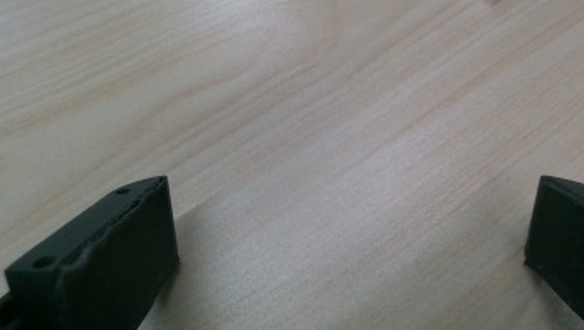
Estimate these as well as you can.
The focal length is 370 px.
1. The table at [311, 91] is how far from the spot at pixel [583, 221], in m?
0.084 meters
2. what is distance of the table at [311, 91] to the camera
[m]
0.124 meters
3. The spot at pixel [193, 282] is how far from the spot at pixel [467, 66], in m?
0.114 meters
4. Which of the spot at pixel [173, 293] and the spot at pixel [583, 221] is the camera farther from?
the spot at pixel [173, 293]
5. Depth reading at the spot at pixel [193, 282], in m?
0.098 meters
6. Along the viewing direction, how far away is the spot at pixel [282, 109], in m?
0.121 meters
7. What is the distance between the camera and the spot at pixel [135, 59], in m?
0.135 meters
